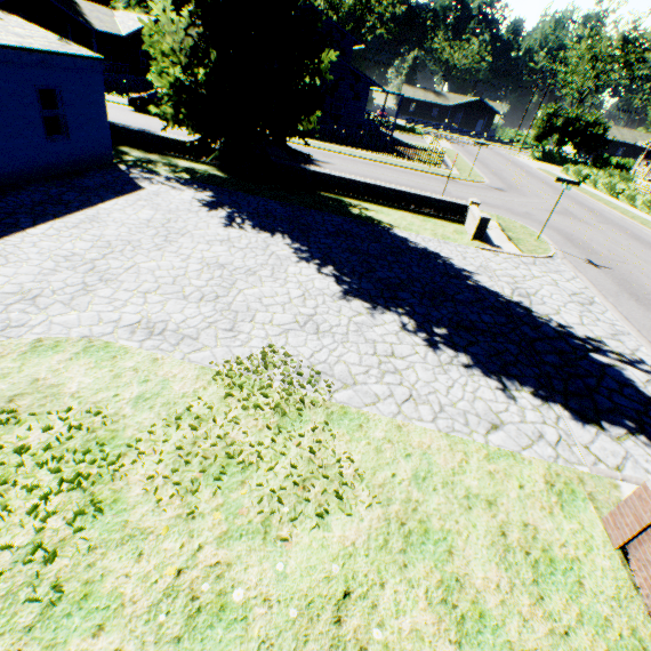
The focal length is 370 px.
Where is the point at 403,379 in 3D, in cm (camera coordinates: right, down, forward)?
(140, 98, 660)

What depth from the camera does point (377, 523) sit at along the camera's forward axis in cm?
426

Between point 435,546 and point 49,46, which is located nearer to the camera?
point 435,546

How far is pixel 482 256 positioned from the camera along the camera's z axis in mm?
13311

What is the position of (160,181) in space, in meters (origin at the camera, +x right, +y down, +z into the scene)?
(-6.28, -5.48, 13.79)

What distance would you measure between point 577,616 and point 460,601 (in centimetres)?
127

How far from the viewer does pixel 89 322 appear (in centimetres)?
625

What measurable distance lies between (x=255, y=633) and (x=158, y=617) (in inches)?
34.4

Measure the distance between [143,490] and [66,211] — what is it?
9.22 metres

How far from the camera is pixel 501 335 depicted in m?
8.68

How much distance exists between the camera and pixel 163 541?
3.65m

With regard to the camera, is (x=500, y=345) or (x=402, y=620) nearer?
(x=402, y=620)

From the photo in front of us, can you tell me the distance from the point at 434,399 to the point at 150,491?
14.8 feet

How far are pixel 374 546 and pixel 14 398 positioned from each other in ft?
16.3

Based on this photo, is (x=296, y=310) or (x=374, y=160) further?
(x=374, y=160)

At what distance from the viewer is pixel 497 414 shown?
20.7 feet

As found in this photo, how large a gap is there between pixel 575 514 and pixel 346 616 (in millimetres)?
3455

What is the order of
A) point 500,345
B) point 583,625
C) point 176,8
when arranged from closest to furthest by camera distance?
point 583,625, point 500,345, point 176,8

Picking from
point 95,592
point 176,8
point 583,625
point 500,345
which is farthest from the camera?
point 176,8

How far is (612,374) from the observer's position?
26.2 feet

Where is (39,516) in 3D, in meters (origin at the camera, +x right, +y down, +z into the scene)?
(-2.93, 1.96, 3.61)

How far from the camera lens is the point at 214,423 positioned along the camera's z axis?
16.4 feet

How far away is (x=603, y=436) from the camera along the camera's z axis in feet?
20.7
